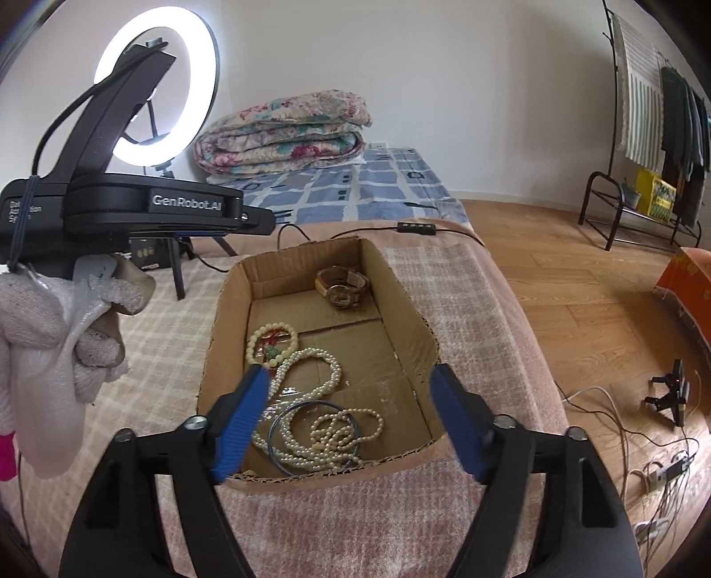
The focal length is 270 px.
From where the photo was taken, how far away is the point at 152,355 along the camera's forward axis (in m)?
0.279

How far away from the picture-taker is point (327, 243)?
1.087 ft

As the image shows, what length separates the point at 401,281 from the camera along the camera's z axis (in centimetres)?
35.4

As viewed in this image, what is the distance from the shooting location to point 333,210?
612mm

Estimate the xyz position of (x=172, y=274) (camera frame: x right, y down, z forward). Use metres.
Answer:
(-0.331, -0.038, 0.433)

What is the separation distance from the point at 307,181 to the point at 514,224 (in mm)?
1061

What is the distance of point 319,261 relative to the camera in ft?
1.116

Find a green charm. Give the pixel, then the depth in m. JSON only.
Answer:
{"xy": [273, 353], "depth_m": 0.265}

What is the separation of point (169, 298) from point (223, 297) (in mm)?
198

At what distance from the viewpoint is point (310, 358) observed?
263 mm

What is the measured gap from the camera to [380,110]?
3.971ft

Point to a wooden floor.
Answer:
[622,311]

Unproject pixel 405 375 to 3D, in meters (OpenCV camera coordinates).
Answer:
(0.050, 0.072, 0.233)

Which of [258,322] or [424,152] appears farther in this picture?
[424,152]

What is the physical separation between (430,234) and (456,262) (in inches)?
4.19

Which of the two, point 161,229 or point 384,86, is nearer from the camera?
point 161,229

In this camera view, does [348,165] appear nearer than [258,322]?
No

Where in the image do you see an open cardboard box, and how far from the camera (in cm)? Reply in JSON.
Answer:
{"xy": [400, 293], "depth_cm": 24.4}

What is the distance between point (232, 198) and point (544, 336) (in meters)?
0.832

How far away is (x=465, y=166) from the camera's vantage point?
135.2 cm

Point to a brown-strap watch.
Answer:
(342, 286)
